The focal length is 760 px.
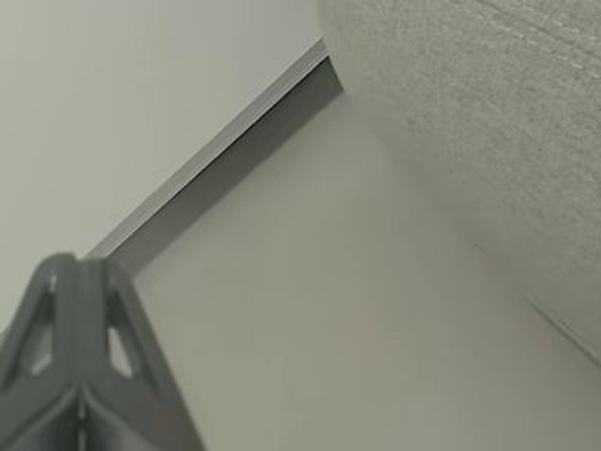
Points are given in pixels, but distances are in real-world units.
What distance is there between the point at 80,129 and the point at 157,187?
109 mm

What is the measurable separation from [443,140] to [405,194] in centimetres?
36.3

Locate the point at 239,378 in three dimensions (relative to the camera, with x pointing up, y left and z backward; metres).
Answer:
(-0.136, 0.053, -0.684)

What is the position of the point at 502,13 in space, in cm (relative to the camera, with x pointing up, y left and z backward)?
(7.2, -6.5, -28.4)

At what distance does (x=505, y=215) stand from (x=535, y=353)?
26.5 cm

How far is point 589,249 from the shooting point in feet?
0.94

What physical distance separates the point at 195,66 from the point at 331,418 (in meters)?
0.33

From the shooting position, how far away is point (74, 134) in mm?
686

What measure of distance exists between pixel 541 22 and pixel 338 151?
0.50 metres

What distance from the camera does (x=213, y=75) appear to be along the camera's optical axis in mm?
717

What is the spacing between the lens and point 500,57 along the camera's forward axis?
0.29 m

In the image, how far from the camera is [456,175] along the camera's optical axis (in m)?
0.35

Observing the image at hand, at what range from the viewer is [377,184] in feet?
2.37

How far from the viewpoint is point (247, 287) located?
0.74 m

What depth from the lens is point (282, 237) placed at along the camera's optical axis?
74.9cm

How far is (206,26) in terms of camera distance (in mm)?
686

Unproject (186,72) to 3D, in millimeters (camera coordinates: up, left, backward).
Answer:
(142, 103, -702)
